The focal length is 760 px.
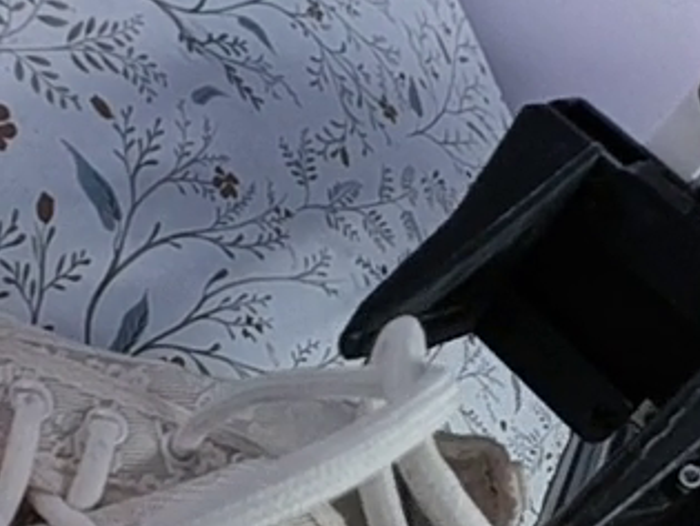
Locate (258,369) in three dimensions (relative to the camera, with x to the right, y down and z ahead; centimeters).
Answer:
(-3.3, 3.9, 27.3)

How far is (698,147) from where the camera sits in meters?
0.181

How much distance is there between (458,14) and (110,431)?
590 mm

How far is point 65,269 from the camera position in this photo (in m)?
0.213

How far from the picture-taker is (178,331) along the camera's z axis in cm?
24.4

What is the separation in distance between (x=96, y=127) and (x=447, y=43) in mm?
410

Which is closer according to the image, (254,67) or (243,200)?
(243,200)

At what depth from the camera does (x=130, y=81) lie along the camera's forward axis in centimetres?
26.3

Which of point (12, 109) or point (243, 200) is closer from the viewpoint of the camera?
point (12, 109)

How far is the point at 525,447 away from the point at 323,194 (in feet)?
0.690

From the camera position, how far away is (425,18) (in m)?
0.568

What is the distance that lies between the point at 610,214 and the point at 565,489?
0.349m

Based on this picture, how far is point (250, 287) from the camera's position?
0.283 metres

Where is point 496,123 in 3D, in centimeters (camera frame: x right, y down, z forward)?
(12.5, -11.9, 62.9)

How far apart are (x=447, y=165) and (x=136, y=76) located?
0.275 metres

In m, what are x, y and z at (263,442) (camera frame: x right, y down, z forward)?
(-0.018, 0.037, 0.151)

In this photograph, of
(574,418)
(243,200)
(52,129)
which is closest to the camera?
(574,418)

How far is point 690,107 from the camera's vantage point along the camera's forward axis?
0.180 metres

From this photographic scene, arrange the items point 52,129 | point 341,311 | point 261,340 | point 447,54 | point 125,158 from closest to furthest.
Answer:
point 52,129 < point 125,158 < point 261,340 < point 341,311 < point 447,54

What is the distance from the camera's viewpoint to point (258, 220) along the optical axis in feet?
0.994

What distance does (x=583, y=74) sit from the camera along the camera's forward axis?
677mm

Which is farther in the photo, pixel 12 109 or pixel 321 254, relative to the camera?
pixel 321 254

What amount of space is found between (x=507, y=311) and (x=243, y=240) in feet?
0.404
